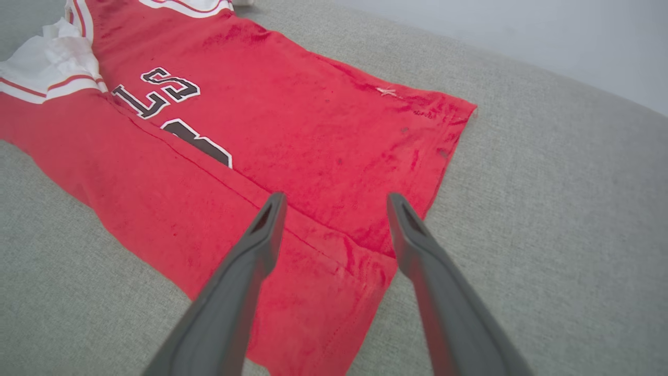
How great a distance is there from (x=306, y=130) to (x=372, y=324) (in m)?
0.155

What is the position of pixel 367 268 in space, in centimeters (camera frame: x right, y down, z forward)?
(2.3, 5.4, 16.6)

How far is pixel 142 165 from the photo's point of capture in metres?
0.198

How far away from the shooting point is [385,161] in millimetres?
207

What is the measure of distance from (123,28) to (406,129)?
332 millimetres

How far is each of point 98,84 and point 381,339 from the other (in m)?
0.317

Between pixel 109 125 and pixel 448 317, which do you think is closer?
pixel 448 317

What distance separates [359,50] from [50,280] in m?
0.337

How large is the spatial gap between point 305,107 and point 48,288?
239mm

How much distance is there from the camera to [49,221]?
0.190 metres

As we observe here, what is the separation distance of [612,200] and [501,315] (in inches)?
5.89

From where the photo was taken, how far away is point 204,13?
28.2cm

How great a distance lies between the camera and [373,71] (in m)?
0.262

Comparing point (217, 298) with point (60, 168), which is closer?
point (217, 298)

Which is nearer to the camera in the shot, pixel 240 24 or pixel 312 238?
pixel 312 238

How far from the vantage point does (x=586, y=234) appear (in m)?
0.188

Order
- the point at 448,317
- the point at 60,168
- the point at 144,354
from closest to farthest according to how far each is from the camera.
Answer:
the point at 448,317
the point at 144,354
the point at 60,168

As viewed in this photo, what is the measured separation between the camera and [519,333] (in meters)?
0.159

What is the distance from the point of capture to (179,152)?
0.668 feet

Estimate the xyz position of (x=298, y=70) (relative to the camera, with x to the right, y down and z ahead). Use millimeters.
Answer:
(-33, -112, 250)

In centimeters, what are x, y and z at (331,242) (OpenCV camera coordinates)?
(0.0, 4.0, 17.5)

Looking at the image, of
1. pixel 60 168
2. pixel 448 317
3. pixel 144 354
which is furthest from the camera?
pixel 60 168

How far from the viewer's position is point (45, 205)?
195 mm
